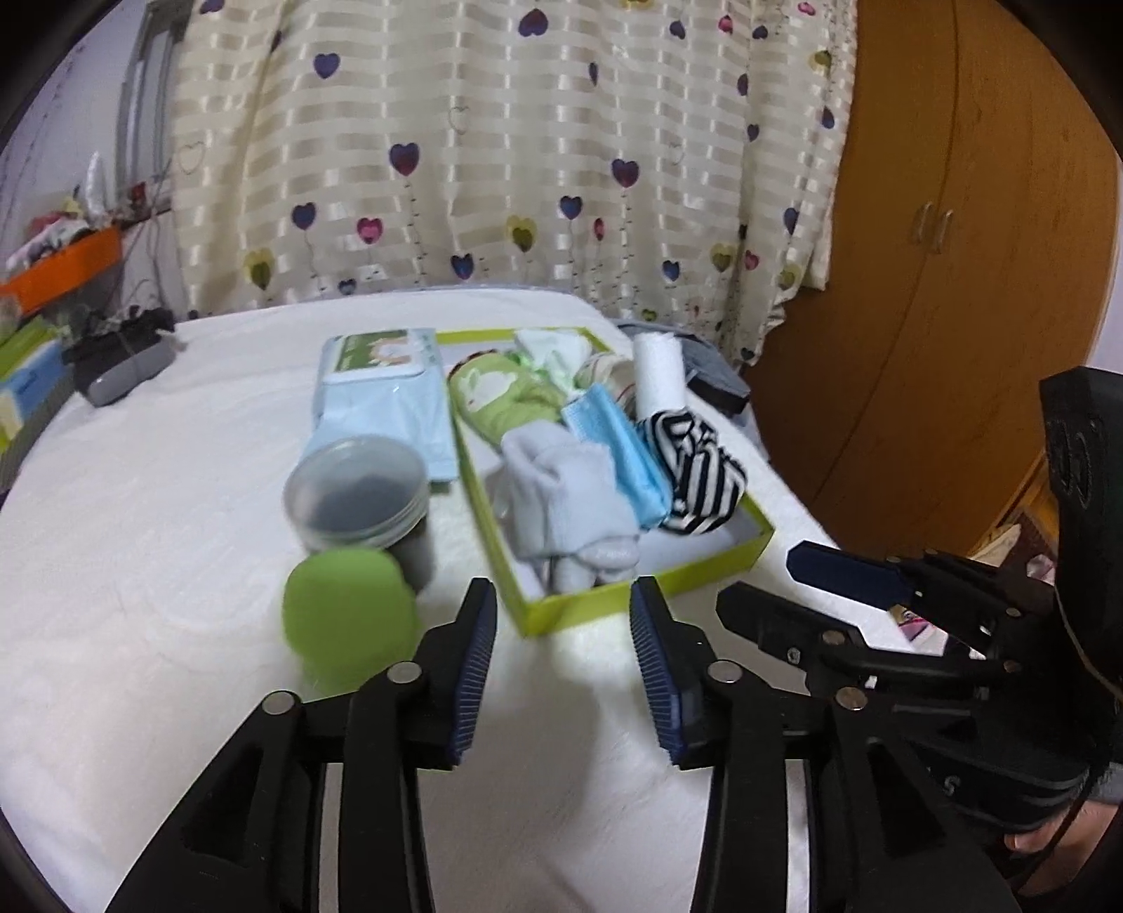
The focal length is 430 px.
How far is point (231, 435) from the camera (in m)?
0.27
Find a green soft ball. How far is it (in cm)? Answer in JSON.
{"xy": [347, 617], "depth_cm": 13.0}
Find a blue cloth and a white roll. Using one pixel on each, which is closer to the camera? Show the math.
Blue cloth: pixel (624, 442), depth ≈ 22.8 cm
White roll: pixel (657, 371), depth ≈ 25.6 cm
Compare the depths: 22.8 < 25.6
Closer: blue cloth
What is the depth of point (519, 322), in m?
0.49
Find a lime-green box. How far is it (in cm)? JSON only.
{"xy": [730, 557], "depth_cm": 22.0}
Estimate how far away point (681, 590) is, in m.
0.22
